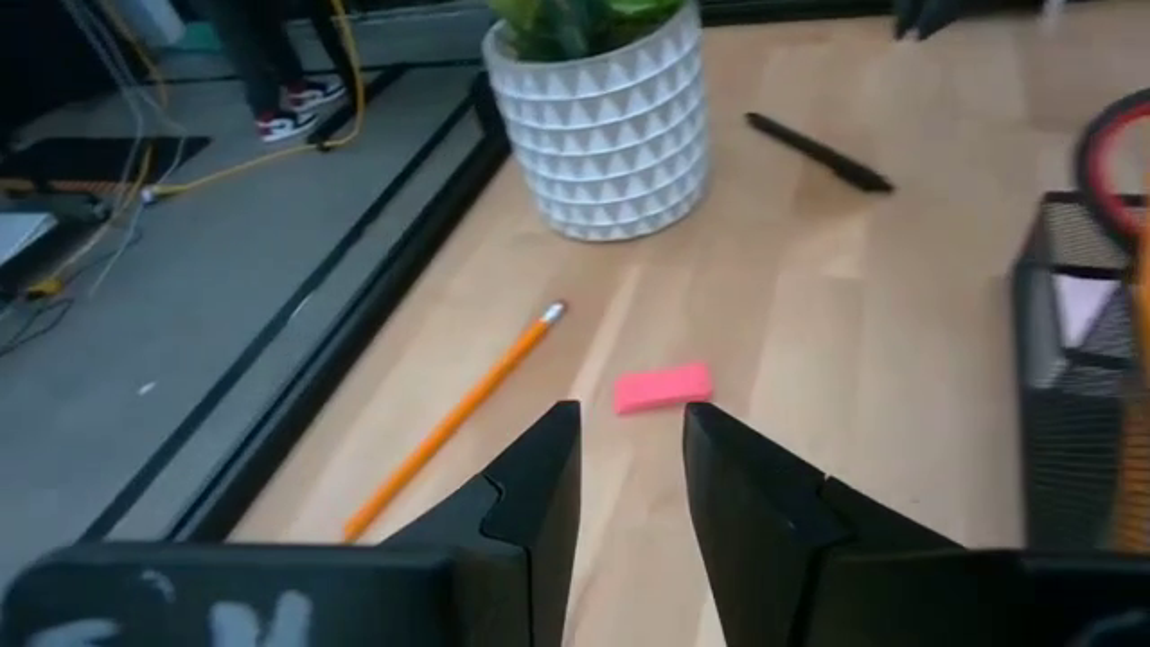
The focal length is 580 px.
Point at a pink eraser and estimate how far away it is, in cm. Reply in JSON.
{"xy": [676, 385], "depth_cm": 30.2}
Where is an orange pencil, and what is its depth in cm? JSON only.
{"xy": [444, 430], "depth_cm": 31.4}
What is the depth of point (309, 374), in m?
0.344
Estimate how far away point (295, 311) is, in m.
1.762
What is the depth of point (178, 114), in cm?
319.1
